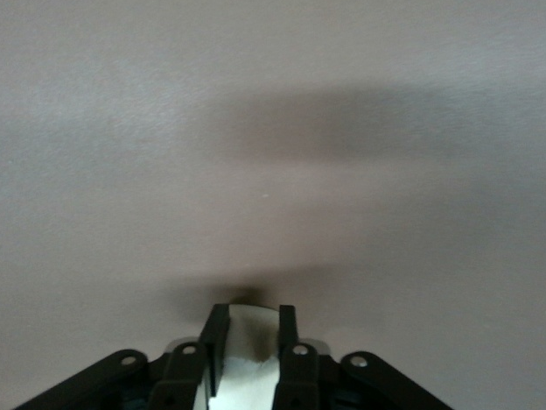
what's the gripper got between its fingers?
it's got a pale, cream-white object with a rounded top between its fingers.

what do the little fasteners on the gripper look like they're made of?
they look like they're made of metal.

Please tell me the depth of the point at <109, 44> as seen from the camera. Report lengths in cm. Format: JSON
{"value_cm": 14.4}

What depth would a depth sensor at the camera report for the small cream-white bun at <251, 333> in cm? Format: JSON
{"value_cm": 15.3}

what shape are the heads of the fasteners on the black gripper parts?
they're round.

For this image, is the point at <129, 301> less than 40 cm away from the camera? Format: JSON
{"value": true}

